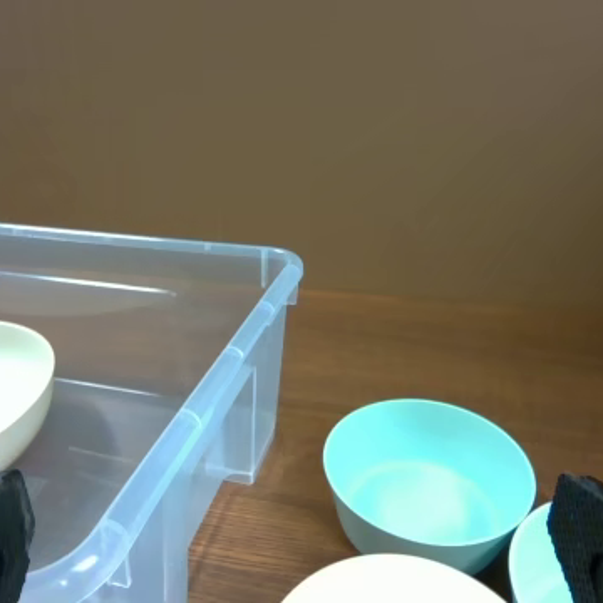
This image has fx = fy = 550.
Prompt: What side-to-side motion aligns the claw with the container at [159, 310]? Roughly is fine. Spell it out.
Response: left by eleven centimetres

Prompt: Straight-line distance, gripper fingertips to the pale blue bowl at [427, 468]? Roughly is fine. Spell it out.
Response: twenty-nine centimetres

